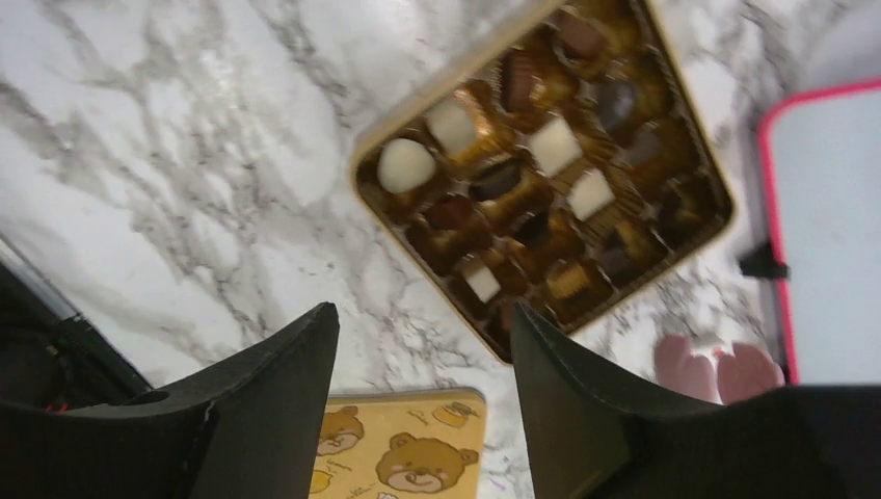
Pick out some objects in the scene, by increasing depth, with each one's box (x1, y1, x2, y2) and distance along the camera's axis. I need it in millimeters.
dark chocolate: [501, 50, 536, 112]; 246 mm
dark chocolate: [558, 12, 607, 59]; 249 mm
white chocolate: [426, 98, 479, 156]; 250 mm
dark chocolate: [597, 81, 637, 132]; 260 mm
white chocolate: [377, 138, 436, 194]; 265 mm
dark chocolate: [424, 194, 474, 230]; 270 mm
dark chocolate: [470, 159, 522, 202]; 276 mm
white chocolate: [528, 117, 582, 178]; 277 mm
chocolate box: [351, 0, 733, 362]; 282 mm
dark chocolate: [656, 180, 717, 248]; 289 mm
white chocolate: [568, 168, 615, 220]; 291 mm
white chocolate: [462, 261, 501, 303]; 291 mm
dark chocolate: [513, 213, 551, 247]; 293 mm
dark chocolate: [598, 231, 634, 281]; 298 mm
black clip: [739, 241, 790, 280]; 343 mm
yellow bear mat: [310, 390, 486, 499]; 391 mm

